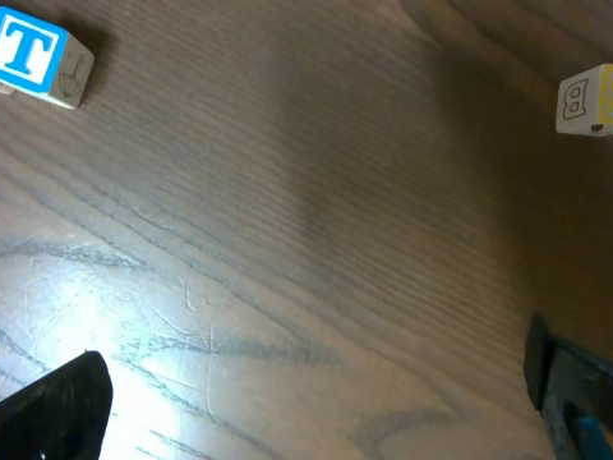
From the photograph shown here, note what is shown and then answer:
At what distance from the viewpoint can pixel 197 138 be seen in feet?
0.70

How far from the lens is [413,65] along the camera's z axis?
0.23 metres

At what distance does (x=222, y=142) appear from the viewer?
0.22m

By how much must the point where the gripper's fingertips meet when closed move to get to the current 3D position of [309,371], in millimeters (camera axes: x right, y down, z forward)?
(2, 44, 135)

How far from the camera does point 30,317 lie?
212mm

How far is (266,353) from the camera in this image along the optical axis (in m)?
0.23

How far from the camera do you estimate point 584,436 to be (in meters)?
0.08

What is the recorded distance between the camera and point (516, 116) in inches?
9.19

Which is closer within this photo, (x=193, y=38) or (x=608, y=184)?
(x=193, y=38)

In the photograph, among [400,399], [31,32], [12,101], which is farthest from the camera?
[400,399]

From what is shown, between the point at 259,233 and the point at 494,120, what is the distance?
146 mm

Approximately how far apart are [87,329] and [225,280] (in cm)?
7.5

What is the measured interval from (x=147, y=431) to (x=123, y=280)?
8.3 cm

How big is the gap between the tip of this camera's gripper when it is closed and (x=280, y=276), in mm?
130

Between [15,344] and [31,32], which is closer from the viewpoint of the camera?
[31,32]

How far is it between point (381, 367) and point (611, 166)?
180 millimetres

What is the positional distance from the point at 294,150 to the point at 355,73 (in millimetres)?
53

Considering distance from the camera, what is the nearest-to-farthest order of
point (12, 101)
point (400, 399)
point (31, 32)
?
point (31, 32) → point (12, 101) → point (400, 399)

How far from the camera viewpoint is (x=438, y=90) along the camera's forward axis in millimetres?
227

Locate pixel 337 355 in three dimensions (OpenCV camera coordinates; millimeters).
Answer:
(17, 70, 231)

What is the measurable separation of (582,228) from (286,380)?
7.64 inches

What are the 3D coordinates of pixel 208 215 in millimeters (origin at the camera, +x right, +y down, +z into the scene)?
(-51, -8, 218)

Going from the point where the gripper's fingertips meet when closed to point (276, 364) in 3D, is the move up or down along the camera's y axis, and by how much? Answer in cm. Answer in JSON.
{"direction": "down", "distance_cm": 3.9}

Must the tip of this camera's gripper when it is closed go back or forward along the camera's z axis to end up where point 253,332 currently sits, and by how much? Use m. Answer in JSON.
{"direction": "forward", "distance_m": 0.130}

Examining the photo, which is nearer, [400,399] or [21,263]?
[21,263]

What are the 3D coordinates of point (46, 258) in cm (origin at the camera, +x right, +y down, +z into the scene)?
(-13.2, 1.5, 21.1)

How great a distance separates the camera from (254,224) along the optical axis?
221 mm
